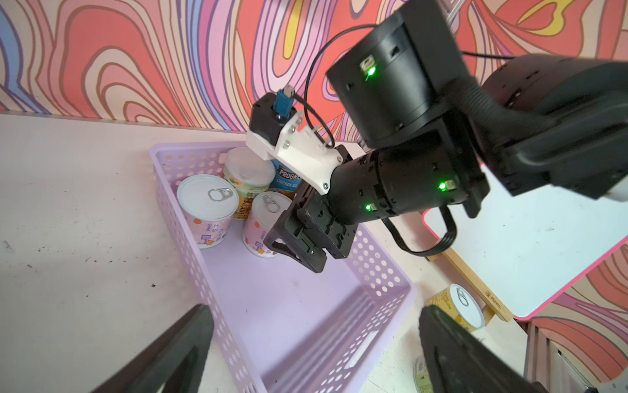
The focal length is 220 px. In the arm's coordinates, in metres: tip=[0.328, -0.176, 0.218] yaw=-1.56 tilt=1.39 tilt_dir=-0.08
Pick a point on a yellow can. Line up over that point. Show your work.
Yellow can: pixel (454, 300)
Where the gripper would land: below the image
Error right in the image ≈ 0.350 m
Error up in the image ≈ 0.152 m
Image right, in the arm's axes = (cos(yaw), sin(yaw)) = (cos(-1.56), sin(-1.56)) = (0.011, -1.000)
Image up, in the arm's axes = (-sin(yaw), cos(yaw)) = (1.000, 0.011)
Move = error right * image right + error up * image up = 0.350 * (0.011, -1.000) + 0.152 * (1.000, 0.011) = (0.156, -0.348) m
Target = tip + move = (0.328, -0.176) + (0.156, -0.348) = (0.484, -0.524) m
Length of the move = sqrt(0.156^2 + (-0.348)^2) = 0.381 m
Lined up to begin with (within 0.02 m)? 0.381 >= 0.02, so no
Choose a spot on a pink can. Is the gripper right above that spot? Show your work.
Pink can: pixel (271, 202)
Where the gripper would land: below the image
Error right in the image ≈ -0.006 m
Error up in the image ≈ 0.211 m
Image right, in the arm's axes = (cos(yaw), sin(yaw)) = (cos(-1.56), sin(-1.56)) = (0.011, -1.000)
Image up, in the arm's axes = (-sin(yaw), cos(yaw)) = (1.000, 0.011)
Move = error right * image right + error up * image up = -0.006 * (0.011, -1.000) + 0.211 * (1.000, 0.011) = (0.211, 0.008) m
Target = tip + move = (0.328, -0.176) + (0.211, 0.008) = (0.539, -0.168) m
Length of the move = sqrt(0.211^2 + 0.008^2) = 0.211 m
Lined up (within 0.02 m)? 0.211 >= 0.02, so no
